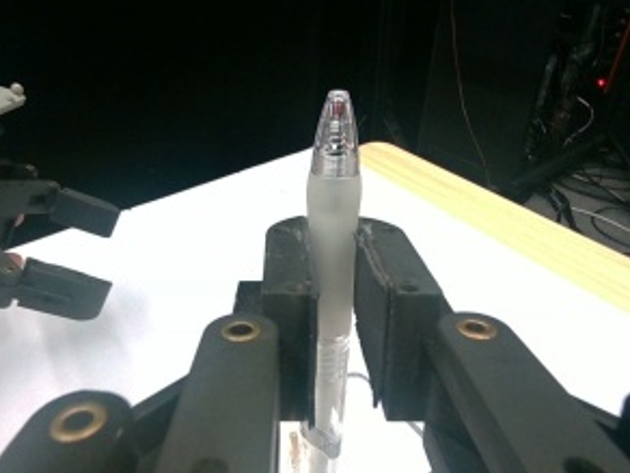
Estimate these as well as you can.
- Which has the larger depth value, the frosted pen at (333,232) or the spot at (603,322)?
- The spot at (603,322), by depth.
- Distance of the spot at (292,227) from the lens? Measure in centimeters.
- Roughly 10.2 cm from the viewpoint.
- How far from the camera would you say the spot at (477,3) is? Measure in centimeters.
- It's roughly 129.0 cm from the lens.
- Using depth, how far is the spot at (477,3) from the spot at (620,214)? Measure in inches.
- Approximately 31.7 in.
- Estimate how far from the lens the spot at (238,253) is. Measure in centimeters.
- 40.3 cm from the camera.
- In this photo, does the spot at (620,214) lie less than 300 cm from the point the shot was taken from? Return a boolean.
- True
